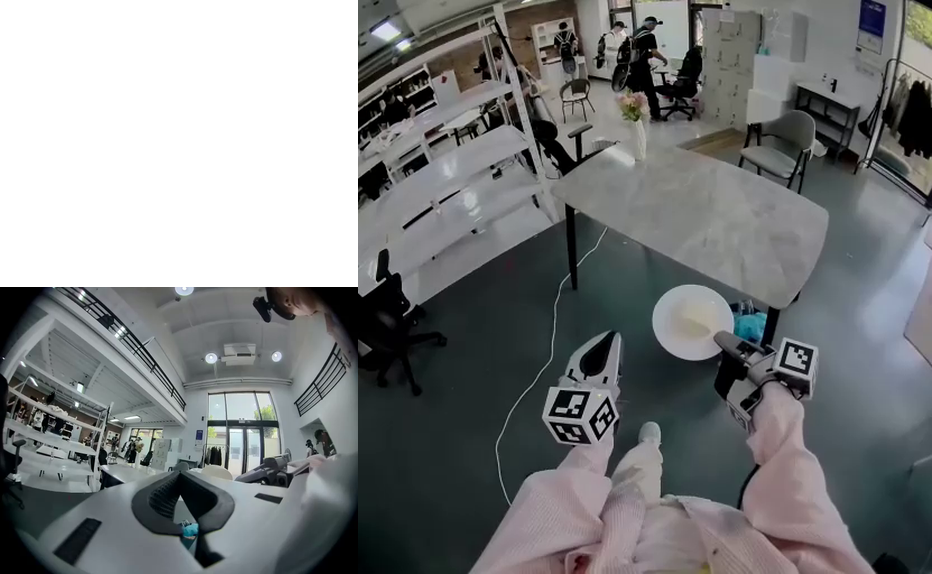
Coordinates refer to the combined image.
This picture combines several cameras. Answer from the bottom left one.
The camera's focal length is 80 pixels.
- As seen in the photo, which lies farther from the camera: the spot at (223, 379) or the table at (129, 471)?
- The spot at (223, 379)
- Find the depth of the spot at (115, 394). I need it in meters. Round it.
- 2.6 meters
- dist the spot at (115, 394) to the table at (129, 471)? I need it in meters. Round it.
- 3.1 meters
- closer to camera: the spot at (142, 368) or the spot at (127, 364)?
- The spot at (127, 364)
